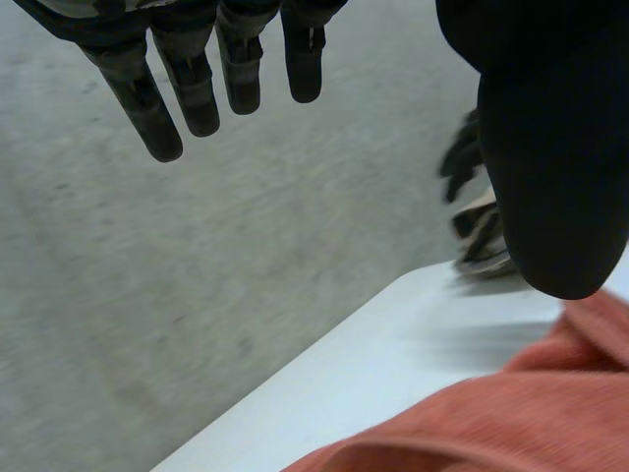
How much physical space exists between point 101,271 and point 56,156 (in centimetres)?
18.6

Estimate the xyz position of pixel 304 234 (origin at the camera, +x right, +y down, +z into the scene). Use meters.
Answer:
(-0.023, -0.010, 0.795)

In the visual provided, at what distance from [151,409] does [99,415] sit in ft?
0.22

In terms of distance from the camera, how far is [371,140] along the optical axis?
0.98 metres

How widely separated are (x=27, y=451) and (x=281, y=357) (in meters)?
0.38

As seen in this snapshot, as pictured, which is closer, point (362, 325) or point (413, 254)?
point (362, 325)

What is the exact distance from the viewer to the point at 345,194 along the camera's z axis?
88.6 cm

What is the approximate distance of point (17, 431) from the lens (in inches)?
18.76

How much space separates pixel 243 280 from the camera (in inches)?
27.35

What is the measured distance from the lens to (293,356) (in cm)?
71.4

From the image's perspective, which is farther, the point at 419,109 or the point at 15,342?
the point at 419,109

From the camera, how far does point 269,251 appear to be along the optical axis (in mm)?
739

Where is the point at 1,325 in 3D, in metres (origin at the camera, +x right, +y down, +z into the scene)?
(-0.404, 0.111, 0.492)

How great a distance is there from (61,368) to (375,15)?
45.44 inches

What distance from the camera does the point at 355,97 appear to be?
98.5cm

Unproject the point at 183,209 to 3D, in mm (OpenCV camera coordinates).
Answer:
(-228, -51, 664)

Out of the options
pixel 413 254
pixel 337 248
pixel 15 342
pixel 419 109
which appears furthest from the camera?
pixel 419 109

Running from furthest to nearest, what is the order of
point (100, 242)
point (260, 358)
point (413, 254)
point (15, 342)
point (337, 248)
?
1. point (413, 254)
2. point (337, 248)
3. point (260, 358)
4. point (100, 242)
5. point (15, 342)

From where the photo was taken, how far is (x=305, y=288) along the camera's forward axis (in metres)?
0.76

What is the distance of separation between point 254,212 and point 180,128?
20.2 cm

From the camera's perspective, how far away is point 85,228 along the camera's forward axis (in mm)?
572

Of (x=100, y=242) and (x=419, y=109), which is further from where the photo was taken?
(x=419, y=109)

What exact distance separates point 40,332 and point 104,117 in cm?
34.5
